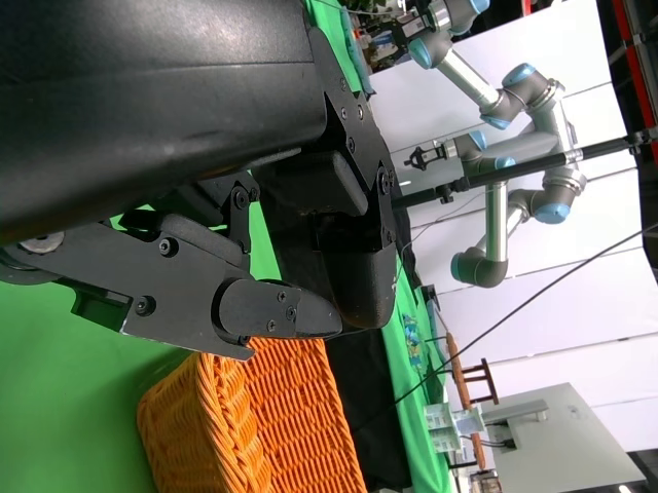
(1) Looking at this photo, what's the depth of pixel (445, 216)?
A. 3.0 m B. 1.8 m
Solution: B. 1.8 m
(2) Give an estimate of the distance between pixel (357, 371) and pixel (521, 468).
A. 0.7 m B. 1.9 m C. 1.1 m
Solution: A. 0.7 m
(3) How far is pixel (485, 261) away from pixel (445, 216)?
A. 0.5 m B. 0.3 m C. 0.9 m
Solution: A. 0.5 m
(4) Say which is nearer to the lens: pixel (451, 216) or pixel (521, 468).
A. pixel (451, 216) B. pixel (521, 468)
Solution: B. pixel (521, 468)
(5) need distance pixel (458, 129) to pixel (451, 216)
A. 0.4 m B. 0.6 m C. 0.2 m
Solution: A. 0.4 m
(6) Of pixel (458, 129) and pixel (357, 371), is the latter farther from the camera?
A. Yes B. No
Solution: B. No
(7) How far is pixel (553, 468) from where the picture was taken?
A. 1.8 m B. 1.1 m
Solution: B. 1.1 m
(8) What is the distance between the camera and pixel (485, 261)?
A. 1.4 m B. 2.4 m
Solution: A. 1.4 m
